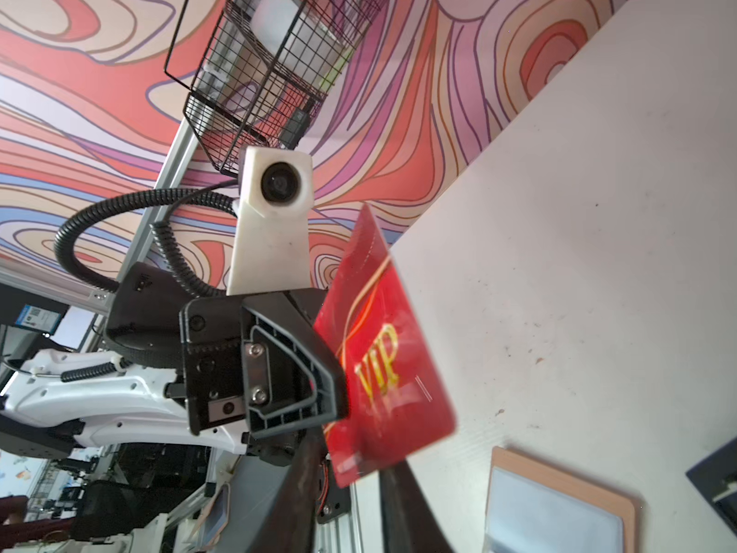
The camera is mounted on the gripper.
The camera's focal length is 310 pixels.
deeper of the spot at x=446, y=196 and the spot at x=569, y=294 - The spot at x=446, y=196
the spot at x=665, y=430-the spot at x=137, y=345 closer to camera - The spot at x=137, y=345
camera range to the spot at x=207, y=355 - 15.5 cm
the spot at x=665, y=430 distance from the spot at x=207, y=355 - 32.1 cm
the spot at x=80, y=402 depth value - 27.9 cm
